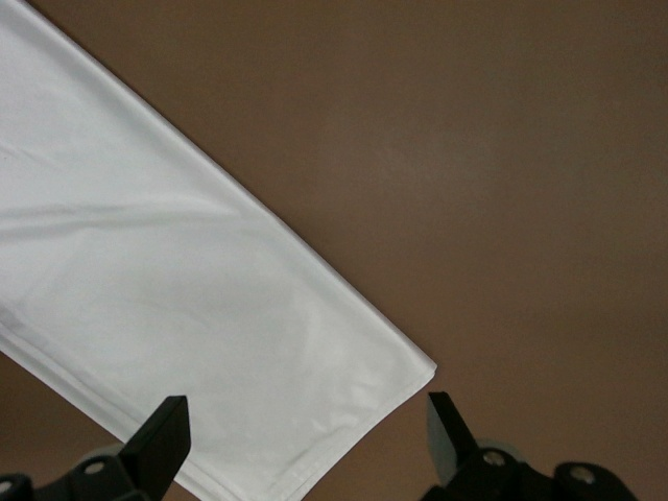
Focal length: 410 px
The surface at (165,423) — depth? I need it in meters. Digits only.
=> 0.128
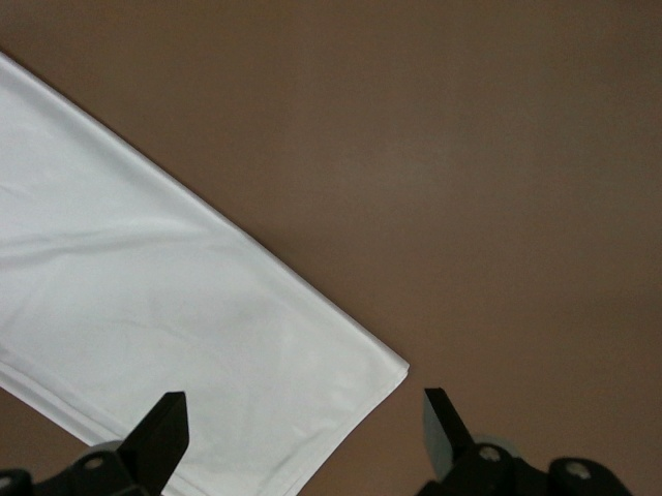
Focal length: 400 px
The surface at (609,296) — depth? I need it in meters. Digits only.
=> 0.416
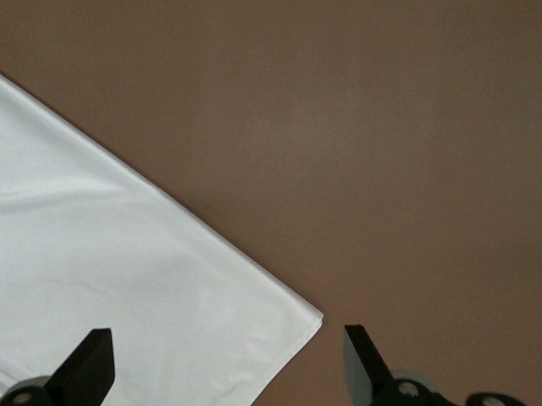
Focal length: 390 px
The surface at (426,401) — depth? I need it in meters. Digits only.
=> 0.102
